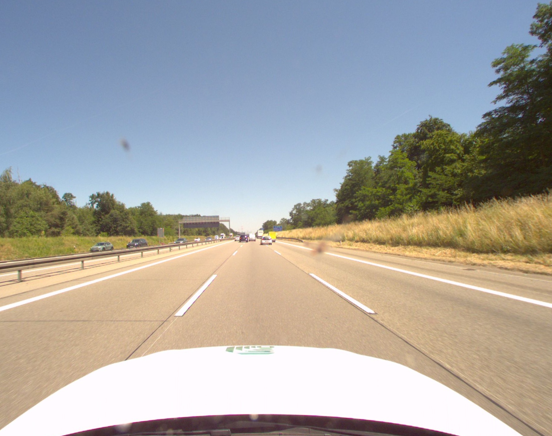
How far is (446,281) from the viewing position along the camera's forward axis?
978cm

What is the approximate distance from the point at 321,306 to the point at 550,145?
3290 cm

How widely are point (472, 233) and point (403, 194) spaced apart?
108 feet

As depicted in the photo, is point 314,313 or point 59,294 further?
point 59,294

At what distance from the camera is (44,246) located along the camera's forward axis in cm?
3786

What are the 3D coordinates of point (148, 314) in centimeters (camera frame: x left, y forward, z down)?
(251, 552, 185)

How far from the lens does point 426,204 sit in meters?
47.7

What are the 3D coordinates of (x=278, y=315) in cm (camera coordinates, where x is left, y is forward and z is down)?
(-2, 542, 176)

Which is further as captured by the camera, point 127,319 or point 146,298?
point 146,298

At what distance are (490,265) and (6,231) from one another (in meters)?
64.1

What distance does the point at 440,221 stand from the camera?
2227 cm

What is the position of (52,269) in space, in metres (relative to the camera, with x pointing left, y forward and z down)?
(11.63, 14.29, 2.61)

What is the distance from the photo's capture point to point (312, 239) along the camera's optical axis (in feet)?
192

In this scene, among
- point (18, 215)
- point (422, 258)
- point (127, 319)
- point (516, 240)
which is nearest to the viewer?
point (127, 319)

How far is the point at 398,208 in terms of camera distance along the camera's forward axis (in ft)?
160

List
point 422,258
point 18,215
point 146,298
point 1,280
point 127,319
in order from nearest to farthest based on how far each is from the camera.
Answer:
point 127,319 < point 146,298 < point 1,280 < point 422,258 < point 18,215

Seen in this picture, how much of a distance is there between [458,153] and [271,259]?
37291 millimetres

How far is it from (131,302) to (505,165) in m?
39.1

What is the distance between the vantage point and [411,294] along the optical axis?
7490 mm

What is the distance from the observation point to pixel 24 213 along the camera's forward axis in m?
52.5

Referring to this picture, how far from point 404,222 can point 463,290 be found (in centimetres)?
2164

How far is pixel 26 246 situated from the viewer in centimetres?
3498
